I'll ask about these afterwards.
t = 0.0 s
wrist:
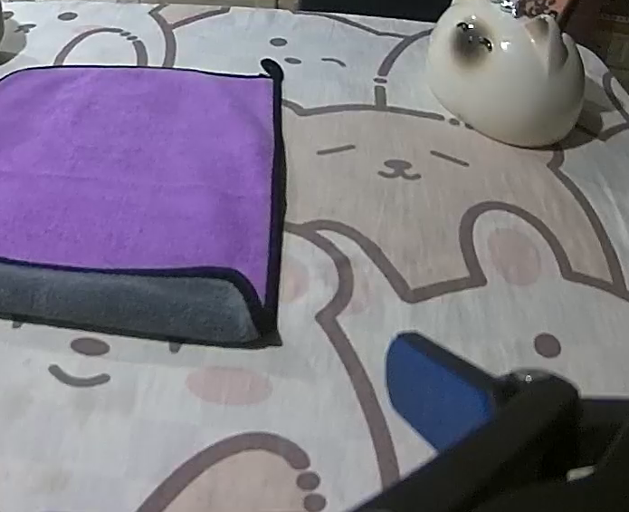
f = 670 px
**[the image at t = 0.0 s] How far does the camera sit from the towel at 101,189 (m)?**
Around 0.495m.

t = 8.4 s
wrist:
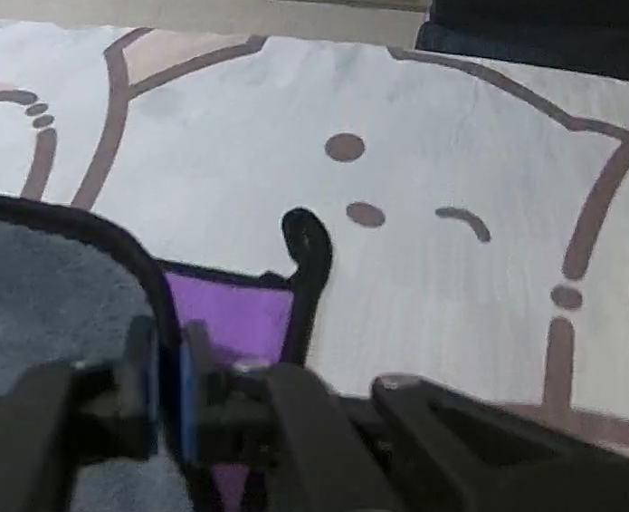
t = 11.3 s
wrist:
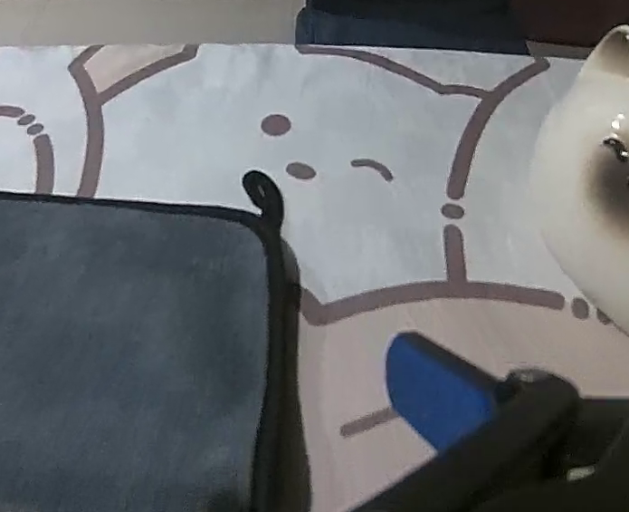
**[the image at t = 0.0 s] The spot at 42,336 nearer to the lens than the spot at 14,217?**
yes

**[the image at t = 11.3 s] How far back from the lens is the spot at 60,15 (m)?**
Somewhere near 1.886m.

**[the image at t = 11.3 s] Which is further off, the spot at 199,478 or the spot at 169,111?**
That would be the spot at 169,111.

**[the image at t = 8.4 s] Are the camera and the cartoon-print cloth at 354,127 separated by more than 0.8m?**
no

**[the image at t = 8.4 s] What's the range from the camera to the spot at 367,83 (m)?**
Depth: 0.360m.

